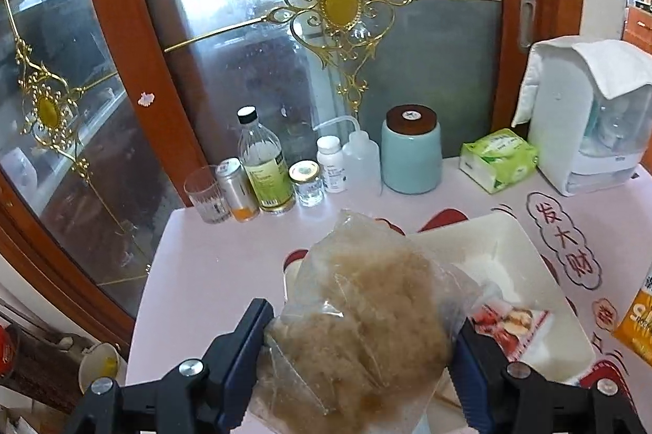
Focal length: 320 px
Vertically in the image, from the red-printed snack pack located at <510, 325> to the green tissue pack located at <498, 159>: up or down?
Up.
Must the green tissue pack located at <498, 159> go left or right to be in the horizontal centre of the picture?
Left.
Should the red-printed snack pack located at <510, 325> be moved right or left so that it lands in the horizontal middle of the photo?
Left.
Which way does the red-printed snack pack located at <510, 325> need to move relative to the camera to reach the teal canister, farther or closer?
Farther.
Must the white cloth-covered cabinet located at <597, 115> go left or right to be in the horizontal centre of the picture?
Left.
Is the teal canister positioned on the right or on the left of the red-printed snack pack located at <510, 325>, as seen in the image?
Left.
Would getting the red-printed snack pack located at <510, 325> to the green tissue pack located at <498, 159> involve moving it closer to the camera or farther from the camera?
Farther.
